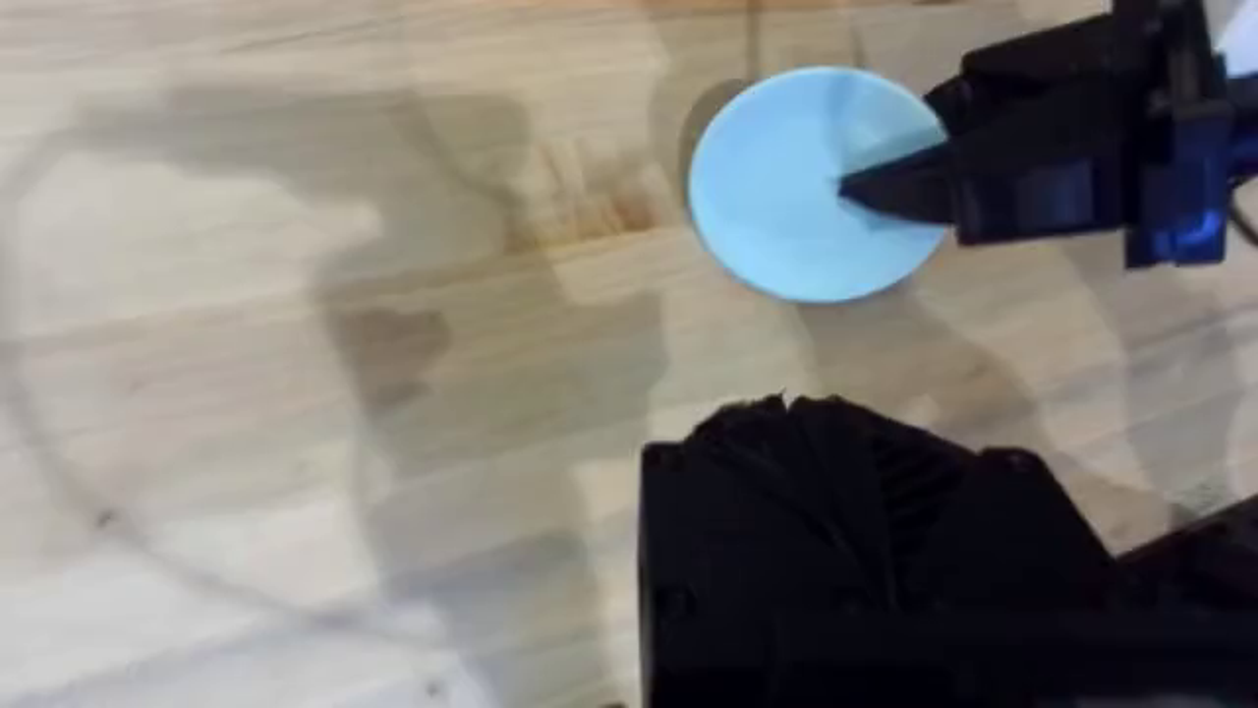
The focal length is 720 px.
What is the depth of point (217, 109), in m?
0.268
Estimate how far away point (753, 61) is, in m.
0.343
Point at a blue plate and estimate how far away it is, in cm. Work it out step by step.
Location: (822, 120)
Endpoints: (816, 67), (816, 301)
Apparent span = 301 - 67 = 234 px
Actual span ≈ 10.9 cm
Depth = focal length * actual span / apparent span = 720 * 10.9 / 234 = 33.5 cm
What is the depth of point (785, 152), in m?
0.330
